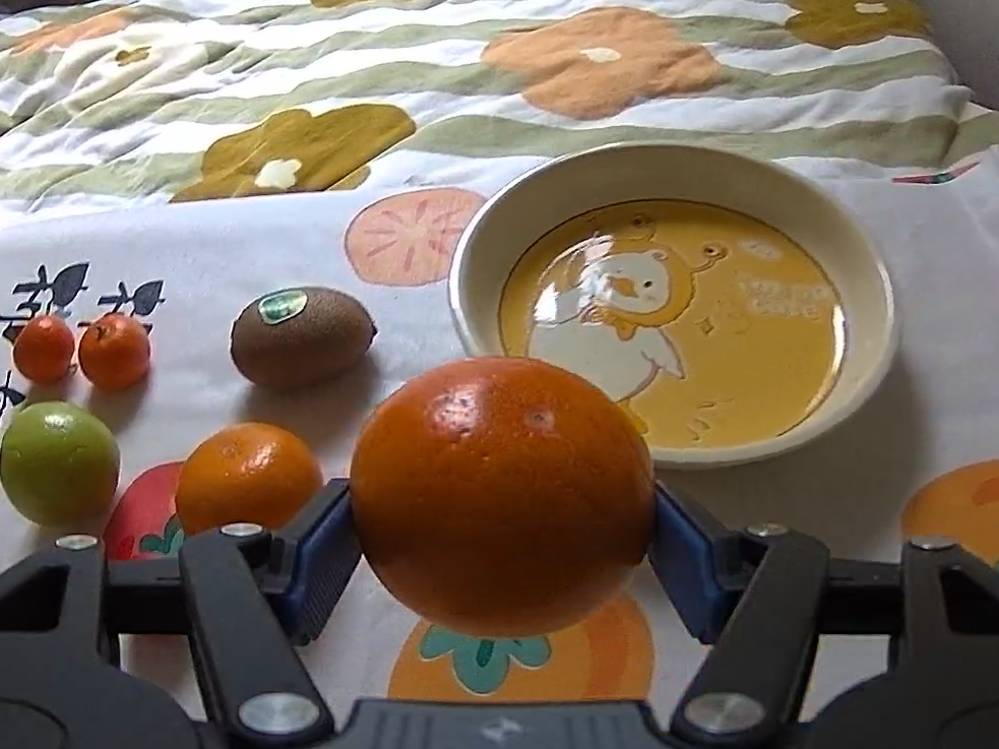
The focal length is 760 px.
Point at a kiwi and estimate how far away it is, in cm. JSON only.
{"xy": [302, 352], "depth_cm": 32.3}
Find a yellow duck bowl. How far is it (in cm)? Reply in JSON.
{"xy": [693, 162], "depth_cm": 39.1}
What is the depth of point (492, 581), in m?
0.12
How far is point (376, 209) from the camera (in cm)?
43.1
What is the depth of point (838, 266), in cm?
34.4
